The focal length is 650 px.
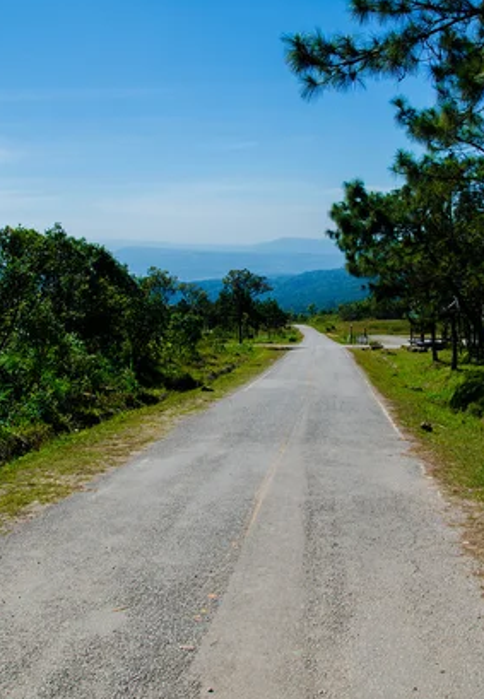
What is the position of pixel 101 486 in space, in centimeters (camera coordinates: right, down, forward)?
(-199, 193, 939)

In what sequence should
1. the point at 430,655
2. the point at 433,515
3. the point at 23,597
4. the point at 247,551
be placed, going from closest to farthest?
the point at 430,655, the point at 23,597, the point at 247,551, the point at 433,515

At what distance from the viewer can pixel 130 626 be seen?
5.00 meters

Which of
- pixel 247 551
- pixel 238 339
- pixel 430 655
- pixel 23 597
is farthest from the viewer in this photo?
pixel 238 339

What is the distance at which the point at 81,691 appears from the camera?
13.6 ft

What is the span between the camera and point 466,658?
454 centimetres

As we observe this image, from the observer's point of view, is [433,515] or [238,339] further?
[238,339]

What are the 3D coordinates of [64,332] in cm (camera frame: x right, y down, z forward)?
(-468, -47, 1706)

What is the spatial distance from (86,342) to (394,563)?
1675 centimetres

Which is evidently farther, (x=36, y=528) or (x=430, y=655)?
(x=36, y=528)

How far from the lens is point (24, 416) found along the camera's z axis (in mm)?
13364

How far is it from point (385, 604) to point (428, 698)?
1.36 m

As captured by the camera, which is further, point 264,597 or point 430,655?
point 264,597

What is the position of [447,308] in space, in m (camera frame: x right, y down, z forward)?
(7.10, -1.44, 22.20)

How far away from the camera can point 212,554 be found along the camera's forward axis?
6.59 meters

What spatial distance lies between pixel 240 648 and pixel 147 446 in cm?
790

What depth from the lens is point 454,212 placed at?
16.9 metres

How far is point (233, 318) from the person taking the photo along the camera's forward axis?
7428cm

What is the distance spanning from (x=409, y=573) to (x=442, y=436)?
836 cm

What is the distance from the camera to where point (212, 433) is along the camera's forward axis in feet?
45.8

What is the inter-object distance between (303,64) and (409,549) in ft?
16.2

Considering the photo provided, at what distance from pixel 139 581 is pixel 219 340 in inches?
1979

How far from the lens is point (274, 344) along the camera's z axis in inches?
2483
